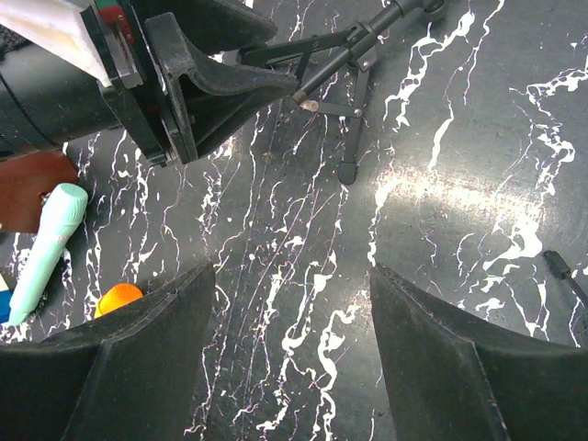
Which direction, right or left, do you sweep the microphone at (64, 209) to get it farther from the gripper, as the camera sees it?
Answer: Left.
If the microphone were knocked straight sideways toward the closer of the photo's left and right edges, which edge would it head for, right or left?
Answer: Left.
